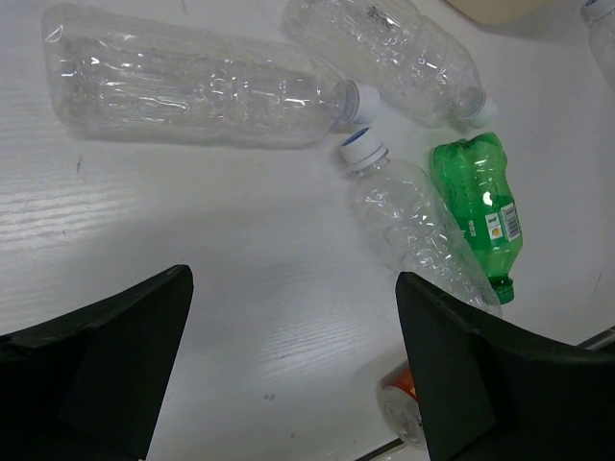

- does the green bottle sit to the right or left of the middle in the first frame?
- Right
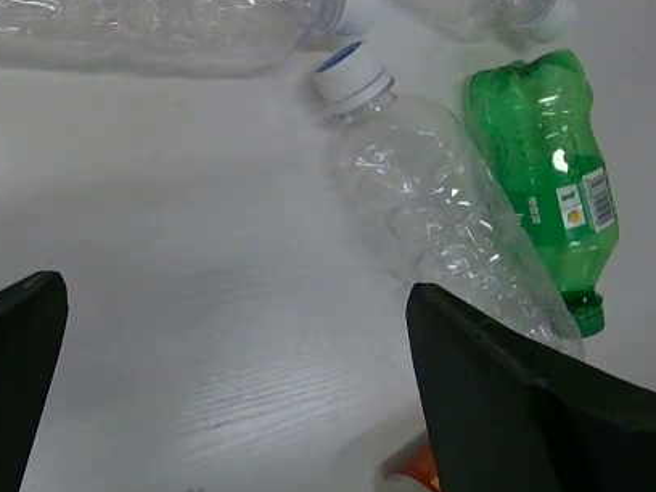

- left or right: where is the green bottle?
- Right
